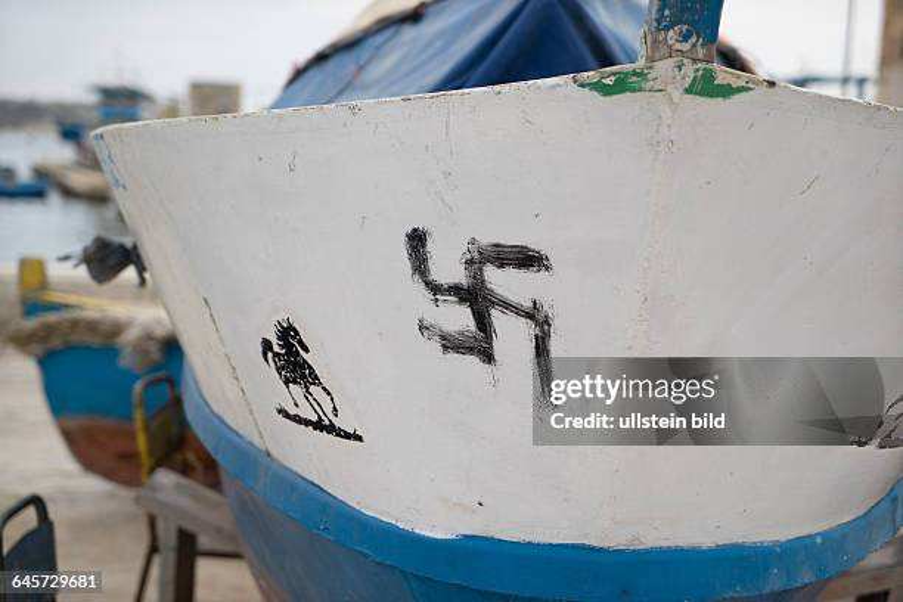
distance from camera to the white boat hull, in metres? ~2.71 metres
